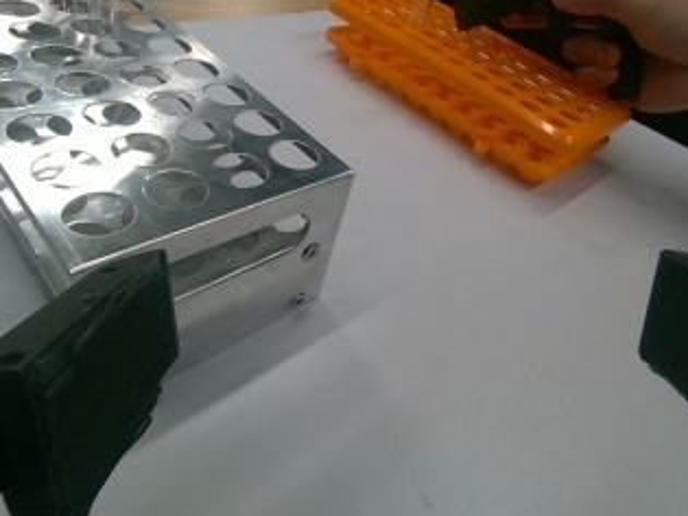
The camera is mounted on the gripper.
### What is the direct line distance between the spot at <322, 160> and the orange rack at <483, 73>? No need to be exact.
229 mm

### The orange rack at <483, 73> closer than the metal rack at <112, 138>? (Y/N)
N

### is the spot at <503, 289> closer than 500 mm to the camera
(Y/N)
Y

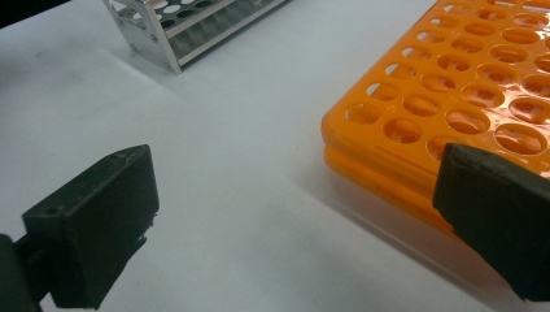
### What is the direct line distance between the spot at <171, 147> and the orange rack at <455, 105>? No need to be exact.
194 mm

### The spot at <267, 16> closer than the orange rack at <455, 105>? (Y/N)
N

### is the spot at <265, 135> closer than 88 mm to the camera
(Y/N)
N

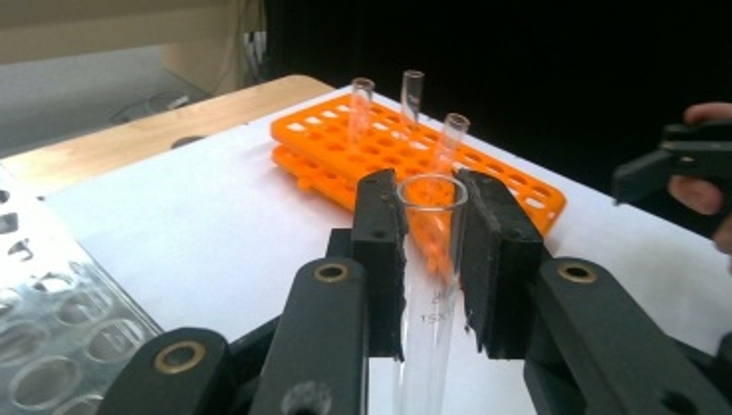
### What is the direct line distance between the spot at <254, 203> and the spot at <588, 255>? No need to be exact.
298 mm

### The spot at <254, 203> closer than the spot at <494, 249>? (Y/N)
N

### is the spot at <32, 88> closer than 950 mm to the camera
(Y/N)
N

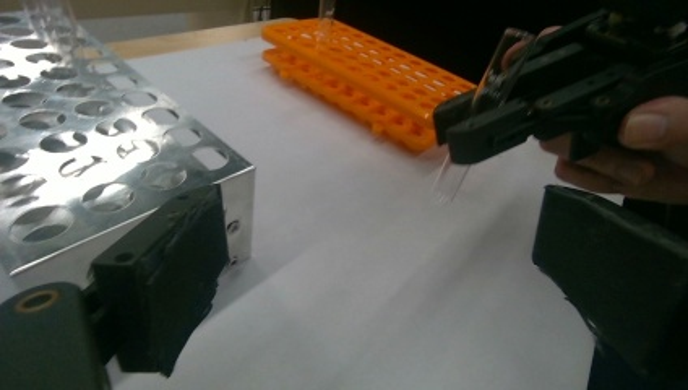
### What is the direct line distance between the perforated metal rack at <99, 155> and the orange rack at <365, 77>? No need to be exact.
258 mm

### The orange rack at <365, 77> closer than the perforated metal rack at <99, 155>? (Y/N)
N

### is the spot at <185, 361> closer than 90 mm to the camera
(Y/N)
N

